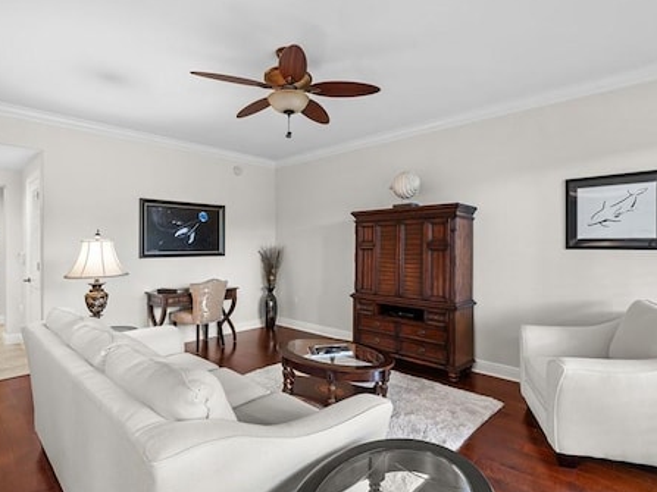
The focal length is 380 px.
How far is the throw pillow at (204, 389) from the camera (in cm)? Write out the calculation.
Edges: (171, 358), (236, 419)
Real size ~ 29.6 cm
Size in the image = sqrt((236 - 171)**2 + (419 - 358)**2) = 89 px
Depth = focal length * real size / size in the image = 380 * 29.6 / 89 = 126.4 cm
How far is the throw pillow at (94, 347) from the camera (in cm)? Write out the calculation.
Edges: (69, 333), (106, 353)
Real size ~ 19.6 cm
Size in the image = sqrt((106 - 69)**2 + (353 - 333)**2) = 42 px
Depth = focal length * real size / size in the image = 380 * 19.6 / 42 = 177.3 cm
